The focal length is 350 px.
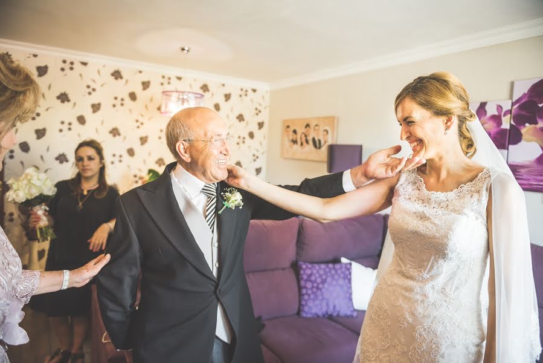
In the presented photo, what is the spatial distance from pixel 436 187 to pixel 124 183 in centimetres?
420

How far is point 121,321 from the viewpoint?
1.47 m

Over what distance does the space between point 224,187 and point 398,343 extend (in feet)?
3.23

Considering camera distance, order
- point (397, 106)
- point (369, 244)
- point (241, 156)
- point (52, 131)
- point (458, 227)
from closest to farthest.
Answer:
point (458, 227), point (397, 106), point (369, 244), point (52, 131), point (241, 156)

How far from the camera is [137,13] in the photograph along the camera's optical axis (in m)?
2.80

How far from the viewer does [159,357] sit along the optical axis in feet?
4.58

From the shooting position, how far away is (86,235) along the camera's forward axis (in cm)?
272

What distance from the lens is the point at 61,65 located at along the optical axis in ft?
13.5

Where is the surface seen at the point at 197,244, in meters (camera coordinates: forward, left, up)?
(1.42, 0.30, -0.25)

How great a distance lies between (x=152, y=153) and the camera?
16.0 ft

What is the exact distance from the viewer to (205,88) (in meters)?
5.16

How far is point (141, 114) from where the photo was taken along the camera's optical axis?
4.72 metres

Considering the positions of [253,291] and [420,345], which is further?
[253,291]

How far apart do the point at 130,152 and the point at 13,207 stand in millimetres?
1434

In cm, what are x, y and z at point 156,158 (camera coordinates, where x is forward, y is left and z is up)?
(491, 162, 32)

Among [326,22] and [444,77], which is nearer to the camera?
[444,77]

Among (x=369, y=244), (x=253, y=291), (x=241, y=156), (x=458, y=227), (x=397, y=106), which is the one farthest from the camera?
(x=241, y=156)

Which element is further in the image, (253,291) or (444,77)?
(253,291)

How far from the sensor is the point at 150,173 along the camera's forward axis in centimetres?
427

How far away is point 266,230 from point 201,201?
54.0 inches

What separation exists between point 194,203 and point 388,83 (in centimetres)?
311

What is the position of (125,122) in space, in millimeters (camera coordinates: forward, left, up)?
(4605, 1925, 776)

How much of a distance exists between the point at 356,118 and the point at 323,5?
1.92m
